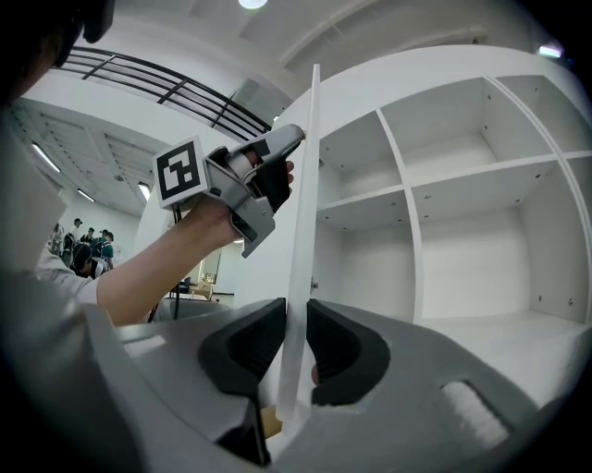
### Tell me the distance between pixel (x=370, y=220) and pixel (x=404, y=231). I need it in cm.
13.1 centimeters.

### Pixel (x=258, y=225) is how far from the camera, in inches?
6.5 inches.

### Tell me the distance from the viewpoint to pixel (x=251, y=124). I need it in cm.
180.1 centimeters.

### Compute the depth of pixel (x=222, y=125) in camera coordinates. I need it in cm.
150.8 centimeters.

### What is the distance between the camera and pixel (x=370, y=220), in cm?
40.4 centimeters.

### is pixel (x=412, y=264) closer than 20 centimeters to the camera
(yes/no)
No.

